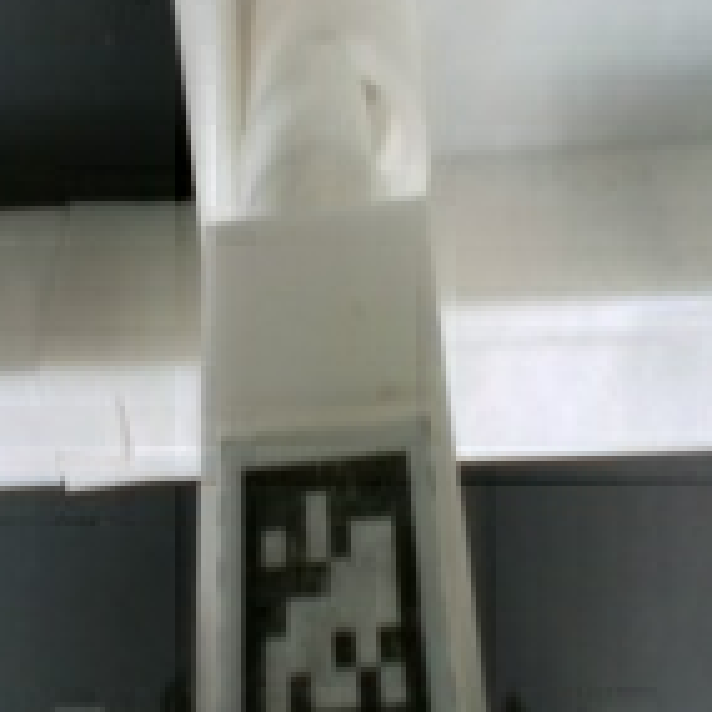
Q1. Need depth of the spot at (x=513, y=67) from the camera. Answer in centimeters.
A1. Roughly 16.3 cm.

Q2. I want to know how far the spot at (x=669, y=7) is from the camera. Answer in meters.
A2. Maybe 0.159 m.

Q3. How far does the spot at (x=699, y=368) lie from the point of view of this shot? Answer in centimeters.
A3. I'd estimate 16.4 cm.

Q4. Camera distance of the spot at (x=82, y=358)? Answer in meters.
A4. About 0.160 m.

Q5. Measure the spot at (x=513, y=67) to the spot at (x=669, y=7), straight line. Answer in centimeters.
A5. Looks like 3.0 cm.

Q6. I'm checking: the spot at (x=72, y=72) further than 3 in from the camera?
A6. yes

